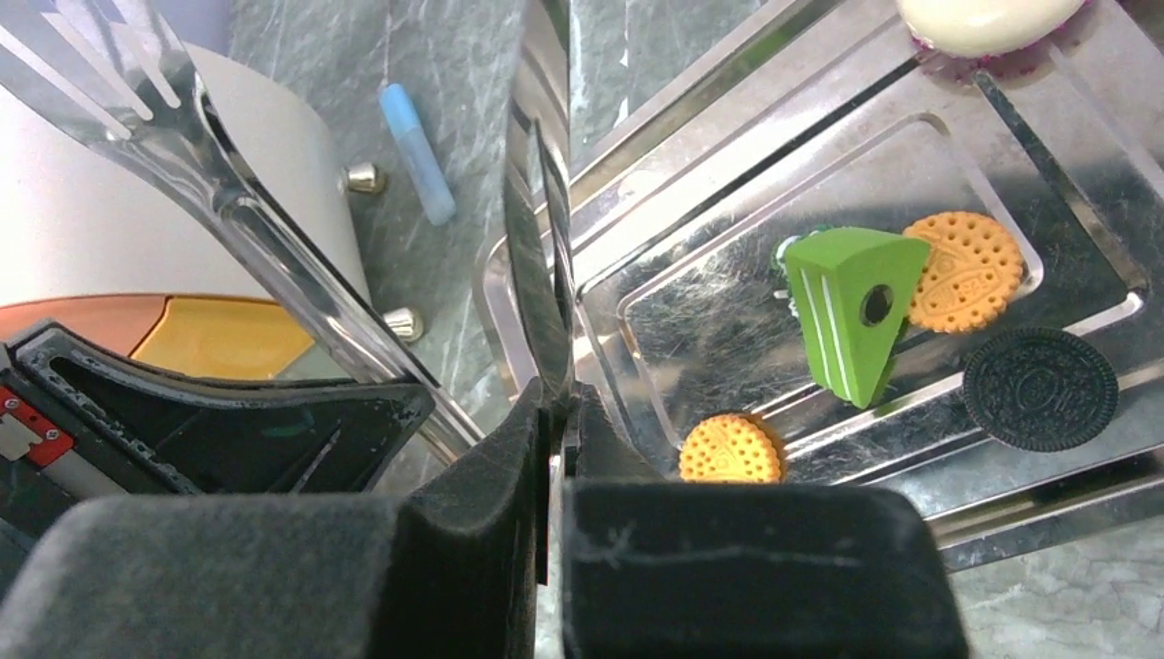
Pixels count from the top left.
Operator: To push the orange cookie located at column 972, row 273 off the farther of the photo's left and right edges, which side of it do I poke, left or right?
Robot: right
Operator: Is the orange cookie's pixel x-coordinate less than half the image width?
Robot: no
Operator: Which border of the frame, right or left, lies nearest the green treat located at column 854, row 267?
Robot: right
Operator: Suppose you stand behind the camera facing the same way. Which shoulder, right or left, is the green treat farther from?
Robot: left
